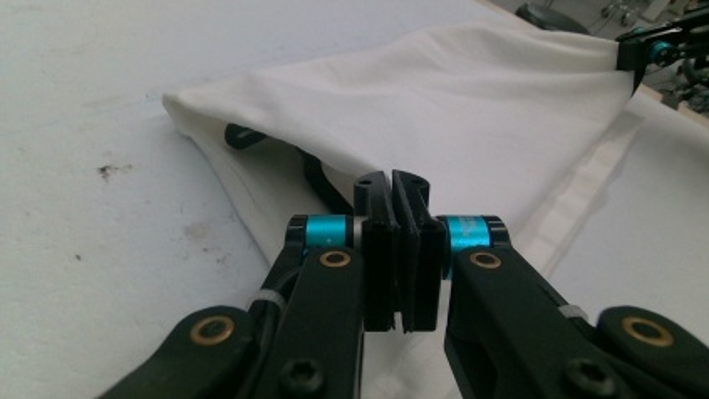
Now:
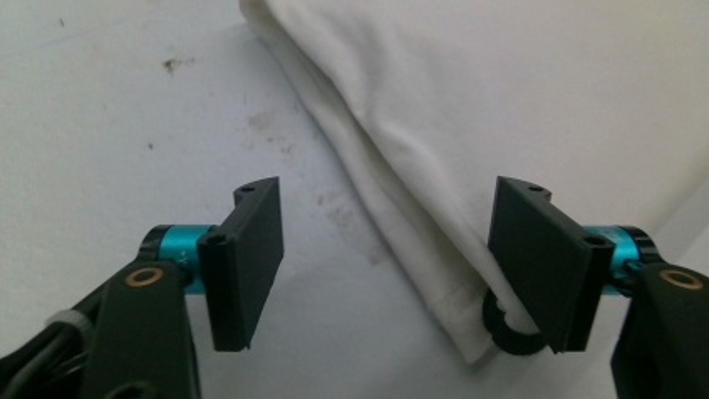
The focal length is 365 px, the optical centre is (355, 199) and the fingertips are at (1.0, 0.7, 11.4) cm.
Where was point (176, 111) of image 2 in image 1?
[109, 220]
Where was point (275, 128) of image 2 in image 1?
[211, 238]
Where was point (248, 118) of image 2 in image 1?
[185, 227]
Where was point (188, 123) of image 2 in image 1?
[121, 232]
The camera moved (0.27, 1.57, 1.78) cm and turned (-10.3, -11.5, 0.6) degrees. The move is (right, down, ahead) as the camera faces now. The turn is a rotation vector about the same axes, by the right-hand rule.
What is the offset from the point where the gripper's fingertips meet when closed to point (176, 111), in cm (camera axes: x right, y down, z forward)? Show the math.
Match in image 1: (109, 220)
Lens distortion: small
Corrected for the turn = (109, 220) rotated by (10.3, 11.5, -0.6) degrees = (203, 157)
Parallax in y = 157 - 111 = 46 px
Pixels from centre = 157 - 199 = -42 px
Depth = (focal length * move down - pixels from centre * move ahead) / parallax = (365 * 1.57 - (-42) * 1.78) / 46 = (573.05 - (-74.76)) / 46 = 647.81 / 46 = 14.1 cm
Right of the camera = (x - centre x) * depth / focal length = (176 - 355) * 14.1 / 365 = -6.9 cm
Down from the camera = (y - centre y) * depth / focal length = (111 - 199) * 14.1 / 365 = -3.4 cm
Offset = (right, down, depth) - fingertips = (-6.9, -3.4, 14.1) - (1.0, 0.7, 11.4) = (-7.9, -4.1, 2.7) cm
Is that point where the fingertips would close? no
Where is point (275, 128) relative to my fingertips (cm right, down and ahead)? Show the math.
Match in image 1: (211, 238)
Lens distortion: small
Corrected for the turn = (211, 238) rotated by (10.3, 11.5, -0.6) degrees = (291, 173)
Parallax in y = 173 - 128 = 45 px
Pixels from centre = 173 - 199 = -26 px
Depth = (focal length * move down - pixels from centre * move ahead) / parallax = (365 * 1.57 - (-26) * 1.78) / 45 = (573.05 - (-46.28)) / 45 = 619.33 / 45 = 13.8 cm
Right of the camera = (x - centre x) * depth / focal length = (275 - 355) * 13.8 / 365 = -3.0 cm
Down from the camera = (y - centre y) * depth / focal length = (128 - 199) * 13.8 / 365 = -2.7 cm
Offset = (right, down, depth) - fingertips = (-3.0, -2.7, 13.8) - (1.0, 0.7, 11.4) = (-4.0, -3.4, 2.4) cm
Is that point where the fingertips would close? no
